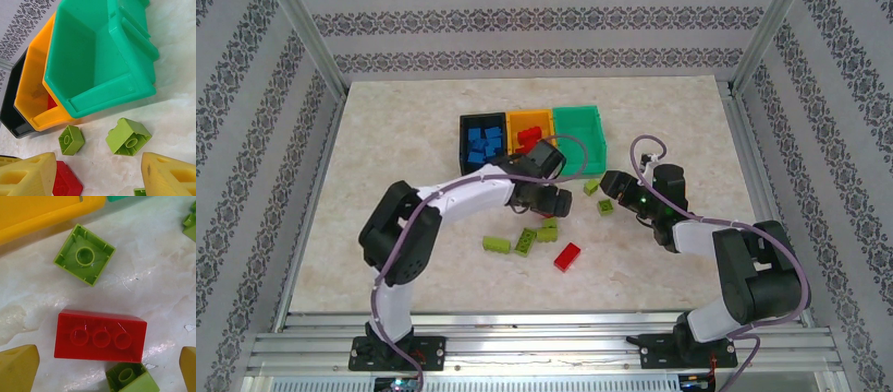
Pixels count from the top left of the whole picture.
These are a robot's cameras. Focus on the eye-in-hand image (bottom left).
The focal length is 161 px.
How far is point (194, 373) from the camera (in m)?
0.08
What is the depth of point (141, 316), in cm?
14.3
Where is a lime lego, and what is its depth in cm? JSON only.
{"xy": [131, 378], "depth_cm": 11.7}
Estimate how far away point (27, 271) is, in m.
0.13
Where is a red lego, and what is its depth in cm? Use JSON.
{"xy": [100, 336], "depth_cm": 11.7}
